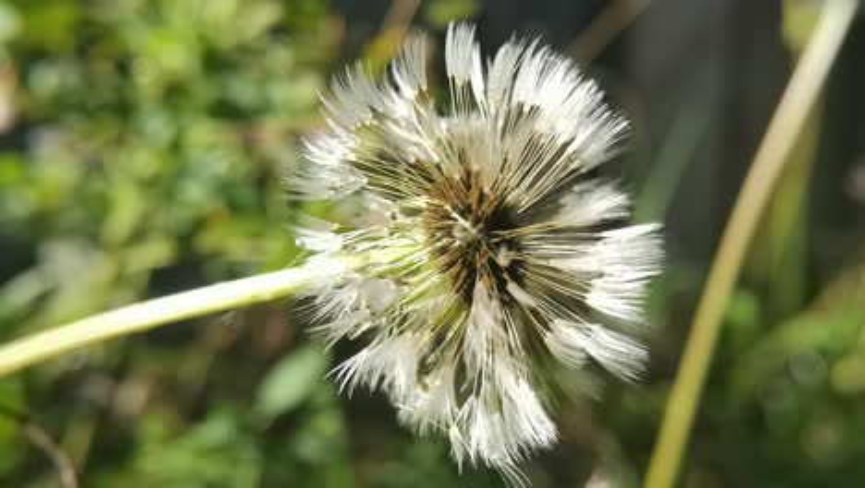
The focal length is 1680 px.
Q: Which one is closer to the lens, the leaf at pixel [291, 381] or the seed head center, in this image? Return JSON.
A: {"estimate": "seed head center"}
Q: How far is the white dandelion seed from where the picture was taken? Use m. Return JSON.
A: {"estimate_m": 0.152}
Q: Given the spot at pixel [368, 187] and the spot at pixel [191, 366], return the one farther from the camera. Return JSON.
A: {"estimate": "spot at pixel [191, 366]"}
Q: Along the viewing direction, how far away is the spot at pixel [104, 289]? Use m. Return JSON.
A: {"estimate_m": 0.243}
Q: What's the distance from my viewpoint to the spot at pixel [280, 61]? Use m. Return JSON.
A: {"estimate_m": 0.242}
